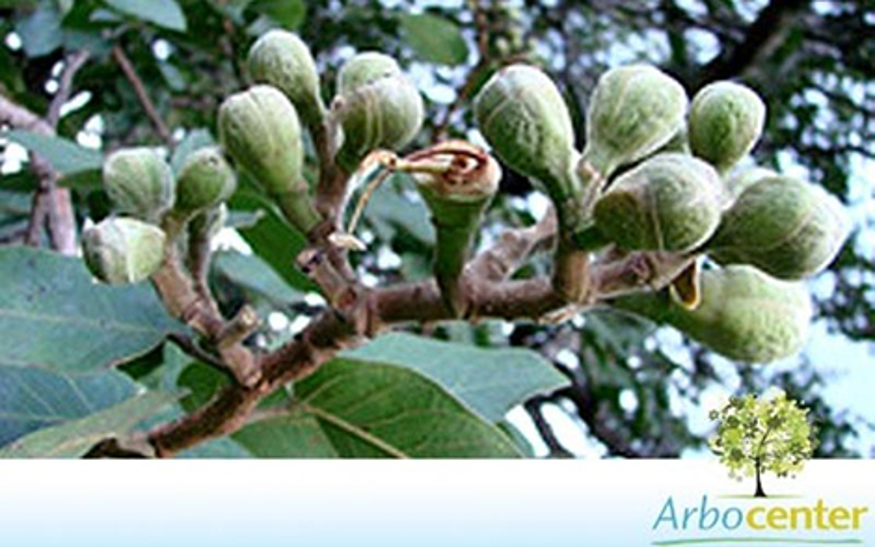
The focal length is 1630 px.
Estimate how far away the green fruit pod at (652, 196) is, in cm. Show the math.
Opposite edges: (595, 206), (726, 206)
True size ≈ 2.3 cm
Apparent size = 726 − 595 = 131 px
Distance = focal length × true size / apparent size = 1630 × 2.3 / 131 = 28.6 cm
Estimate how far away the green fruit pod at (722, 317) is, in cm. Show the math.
Opposite edges: (618, 298), (791, 355)
True size ≈ 3.7 cm
Apparent size = √((791 − 618)² + (355 − 298)²) = 182 px
Distance = focal length × true size / apparent size = 1630 × 3.7 / 182 = 33.1 cm
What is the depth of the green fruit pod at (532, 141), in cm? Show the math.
Opposite edges: (495, 73), (572, 198)
True size ≈ 2.8 cm
Apparent size = √((572 − 495)² + (198 − 73)²) = 147 px
Distance = focal length × true size / apparent size = 1630 × 2.8 / 147 = 31.0 cm
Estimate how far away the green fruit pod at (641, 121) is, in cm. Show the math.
Opposite edges: (610, 69), (610, 175)
True size ≈ 2.1 cm
Apparent size = 175 − 69 = 106 px
Distance = focal length × true size / apparent size = 1630 × 2.1 / 106 = 32.3 cm
